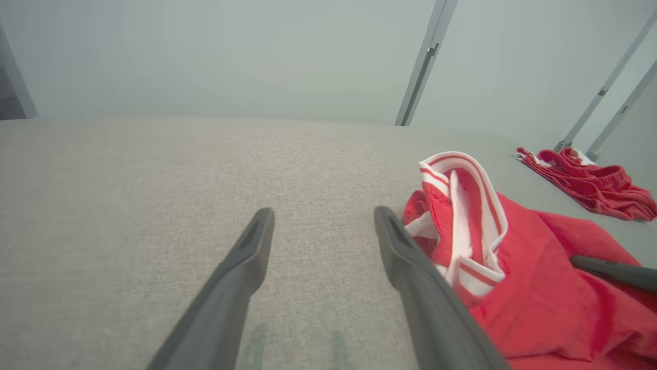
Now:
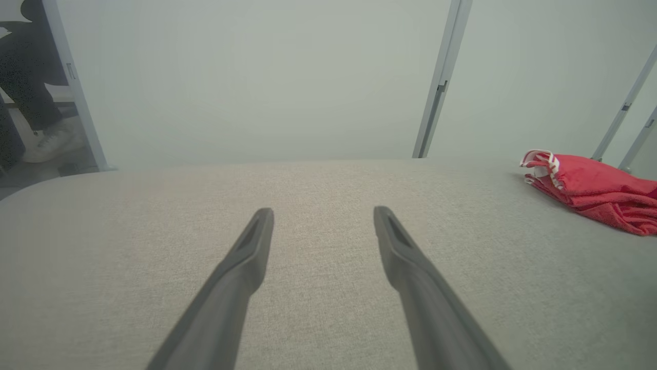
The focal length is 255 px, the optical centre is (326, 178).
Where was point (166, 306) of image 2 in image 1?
[69, 305]
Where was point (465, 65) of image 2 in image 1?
[458, 28]
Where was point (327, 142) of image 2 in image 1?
[303, 103]
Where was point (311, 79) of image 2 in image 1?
[288, 25]
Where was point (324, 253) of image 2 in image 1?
[298, 232]
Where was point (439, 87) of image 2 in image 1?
[430, 50]
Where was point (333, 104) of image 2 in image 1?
[313, 59]
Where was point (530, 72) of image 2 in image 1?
[521, 45]
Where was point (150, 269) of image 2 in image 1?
[53, 249]
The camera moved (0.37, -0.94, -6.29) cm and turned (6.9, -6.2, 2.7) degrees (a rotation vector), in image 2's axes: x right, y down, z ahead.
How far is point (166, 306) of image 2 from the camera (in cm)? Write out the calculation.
In image 1: (69, 305)
Lens distortion: too large to triangulate
Estimated depth ~ 20.7 cm
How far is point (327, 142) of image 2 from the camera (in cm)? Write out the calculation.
In image 1: (303, 103)
Lens distortion: small
Corrected for the turn = (303, 103) rotated by (-6.9, 6.2, -2.7) degrees = (328, 136)
Disparity in y = 136 - 142 = -6 px, too small to triangulate
Estimated depth ~ 78.4 cm
